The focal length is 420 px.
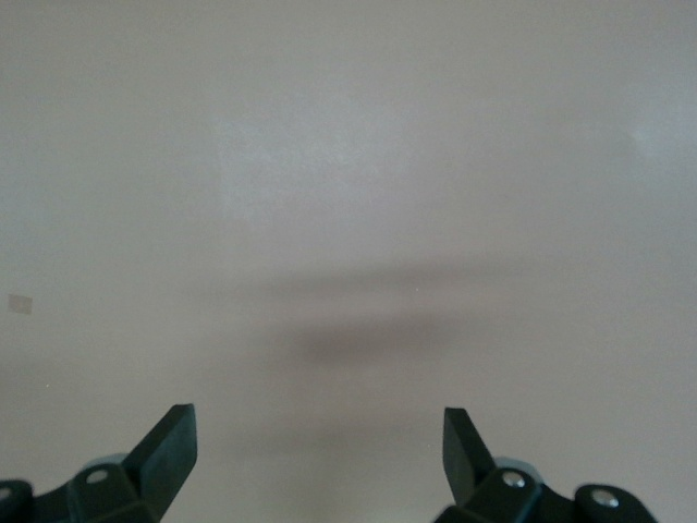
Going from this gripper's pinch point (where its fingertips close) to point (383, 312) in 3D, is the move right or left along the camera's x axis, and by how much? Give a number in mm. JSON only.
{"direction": "right", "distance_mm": 55}

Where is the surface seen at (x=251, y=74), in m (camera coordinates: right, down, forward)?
(-0.127, -0.238, 0.530)

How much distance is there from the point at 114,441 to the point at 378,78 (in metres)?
0.61

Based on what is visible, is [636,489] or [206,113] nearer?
[206,113]

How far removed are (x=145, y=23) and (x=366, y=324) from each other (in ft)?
1.55

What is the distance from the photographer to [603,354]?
590mm

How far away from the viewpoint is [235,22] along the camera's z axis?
52.1 cm

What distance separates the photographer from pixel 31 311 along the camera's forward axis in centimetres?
55.8

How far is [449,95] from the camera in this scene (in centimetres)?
54.1

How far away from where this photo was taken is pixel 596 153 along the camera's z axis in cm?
55.6

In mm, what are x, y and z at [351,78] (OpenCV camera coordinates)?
(0, -234, 535)

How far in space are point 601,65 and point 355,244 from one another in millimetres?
395

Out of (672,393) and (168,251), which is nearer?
(168,251)

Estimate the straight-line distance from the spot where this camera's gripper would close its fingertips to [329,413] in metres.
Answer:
0.45

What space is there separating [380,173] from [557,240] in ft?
0.84

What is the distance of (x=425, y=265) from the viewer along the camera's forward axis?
567 mm

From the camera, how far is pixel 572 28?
53.5 cm

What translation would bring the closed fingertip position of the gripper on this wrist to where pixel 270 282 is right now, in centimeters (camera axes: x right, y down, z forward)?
(-9.7, -3.4, 39.9)

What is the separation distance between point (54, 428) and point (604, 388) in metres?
0.77

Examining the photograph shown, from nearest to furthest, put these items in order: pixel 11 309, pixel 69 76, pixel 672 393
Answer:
pixel 69 76 < pixel 11 309 < pixel 672 393

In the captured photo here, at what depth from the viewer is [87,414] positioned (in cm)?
57.7

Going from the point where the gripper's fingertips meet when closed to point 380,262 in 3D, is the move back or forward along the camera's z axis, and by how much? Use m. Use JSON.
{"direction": "forward", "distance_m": 0.401}

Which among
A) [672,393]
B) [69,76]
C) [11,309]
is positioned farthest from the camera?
[672,393]

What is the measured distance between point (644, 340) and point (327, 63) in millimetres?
576

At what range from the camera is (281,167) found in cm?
54.6

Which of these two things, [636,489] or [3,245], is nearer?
[3,245]

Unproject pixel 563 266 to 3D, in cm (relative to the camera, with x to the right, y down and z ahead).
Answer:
(29.0, 0.4, 57.3)
